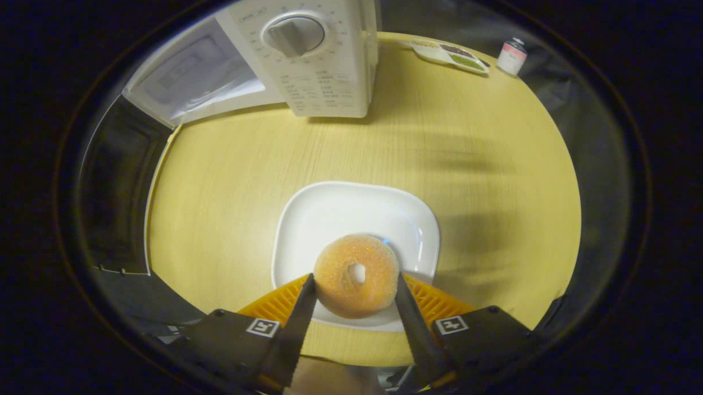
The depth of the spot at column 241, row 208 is 0.181 meters.
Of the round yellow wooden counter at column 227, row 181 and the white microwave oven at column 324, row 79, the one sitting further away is the round yellow wooden counter.
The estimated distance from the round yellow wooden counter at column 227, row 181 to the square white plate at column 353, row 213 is 0.167 meters.
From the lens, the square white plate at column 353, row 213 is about 0.162 meters away.
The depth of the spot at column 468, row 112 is 0.180 meters.
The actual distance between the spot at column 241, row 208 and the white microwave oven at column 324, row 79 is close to 0.175 meters.
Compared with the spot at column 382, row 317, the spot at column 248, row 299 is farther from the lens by 0.021 meters.
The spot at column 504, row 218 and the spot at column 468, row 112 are 0.160 meters apart.
